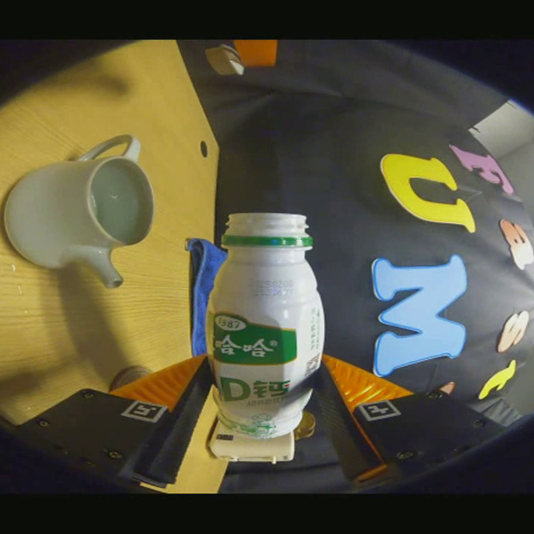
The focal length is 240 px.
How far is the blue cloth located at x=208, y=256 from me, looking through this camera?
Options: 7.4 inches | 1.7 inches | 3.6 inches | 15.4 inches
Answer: 15.4 inches
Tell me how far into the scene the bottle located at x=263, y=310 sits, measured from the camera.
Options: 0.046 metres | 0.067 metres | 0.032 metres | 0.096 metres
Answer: 0.096 metres
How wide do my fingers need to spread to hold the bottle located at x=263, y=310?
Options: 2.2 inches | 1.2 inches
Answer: 2.2 inches
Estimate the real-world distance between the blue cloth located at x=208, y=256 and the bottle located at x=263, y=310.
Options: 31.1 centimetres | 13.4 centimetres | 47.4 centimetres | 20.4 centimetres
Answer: 31.1 centimetres
